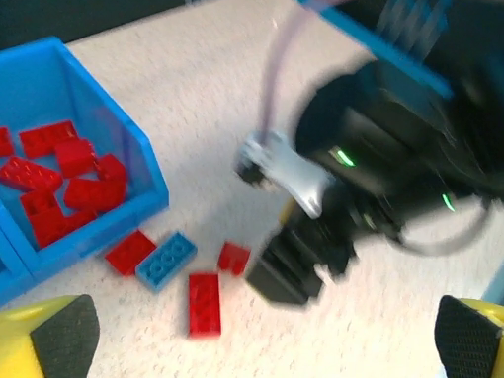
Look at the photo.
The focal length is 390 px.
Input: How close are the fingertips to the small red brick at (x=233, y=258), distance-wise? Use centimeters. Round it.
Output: 34
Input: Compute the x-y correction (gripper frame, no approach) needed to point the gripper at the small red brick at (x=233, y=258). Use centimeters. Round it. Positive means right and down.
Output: (-4, 20)
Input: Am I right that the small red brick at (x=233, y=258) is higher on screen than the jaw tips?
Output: yes
